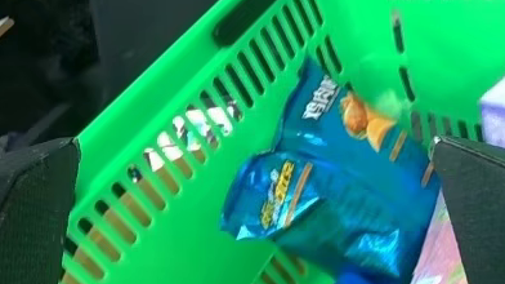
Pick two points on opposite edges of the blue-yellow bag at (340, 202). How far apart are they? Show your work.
Actual size ~ 10.2 cm
Edges: (308, 260), (387, 119)
Size in the image = sqrt((387 - 308)**2 + (260 - 119)**2) = 162 px
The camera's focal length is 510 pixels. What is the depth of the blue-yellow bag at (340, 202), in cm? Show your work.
Distance = focal length * actual size / size in the image = 510 * 10.2 / 162 = 32.1 cm
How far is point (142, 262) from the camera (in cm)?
28.3
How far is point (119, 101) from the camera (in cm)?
27.0
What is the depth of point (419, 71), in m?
0.36
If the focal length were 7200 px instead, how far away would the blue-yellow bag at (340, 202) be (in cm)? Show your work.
Distance = focal length * actual size / size in the image = 7200 * 10.2 / 162 = 453.3 cm
